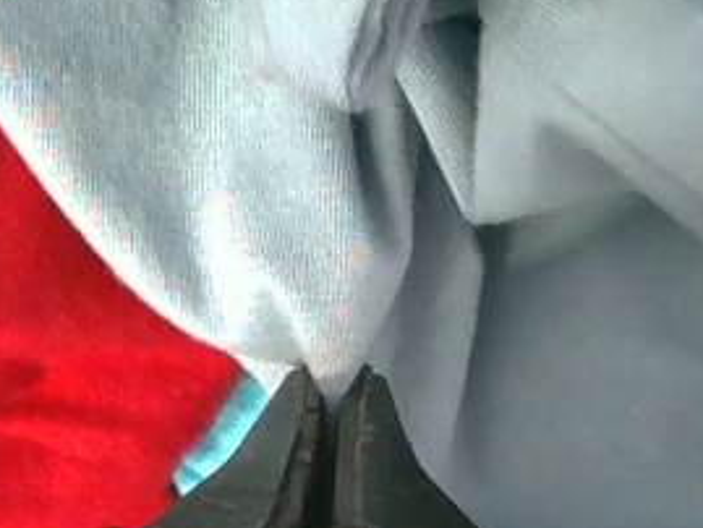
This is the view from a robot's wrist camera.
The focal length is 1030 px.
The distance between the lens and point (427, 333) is 151 millimetres.
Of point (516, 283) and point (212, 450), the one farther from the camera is point (212, 450).
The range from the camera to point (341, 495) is 98 millimetres.
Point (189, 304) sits 127 millimetres from the camera.
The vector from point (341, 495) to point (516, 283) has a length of 69 millimetres.
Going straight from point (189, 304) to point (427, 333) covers 40 millimetres.
